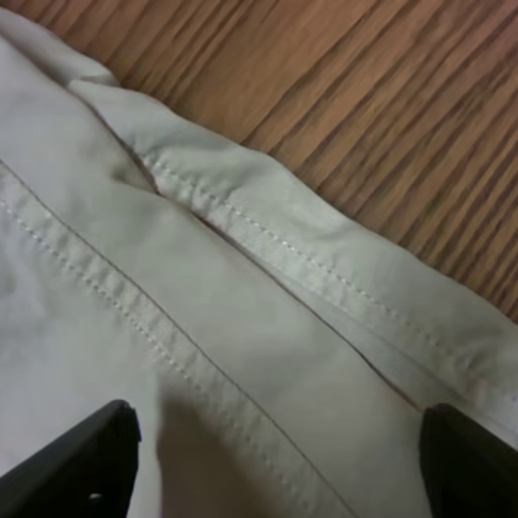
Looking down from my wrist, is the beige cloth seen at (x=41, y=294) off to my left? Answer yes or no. Yes.
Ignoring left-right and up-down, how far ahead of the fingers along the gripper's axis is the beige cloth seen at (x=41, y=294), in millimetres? 24 millimetres.
